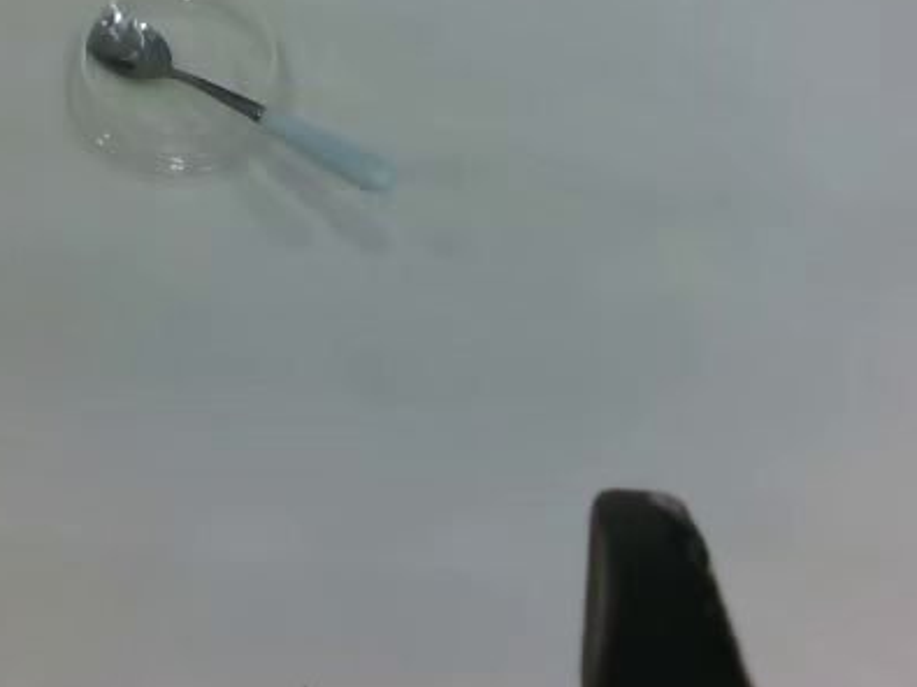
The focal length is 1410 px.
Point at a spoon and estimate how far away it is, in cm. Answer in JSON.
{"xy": [124, 45], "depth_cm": 54.6}
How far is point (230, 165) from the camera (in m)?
0.529
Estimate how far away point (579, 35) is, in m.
0.572
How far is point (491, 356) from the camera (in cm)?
49.8
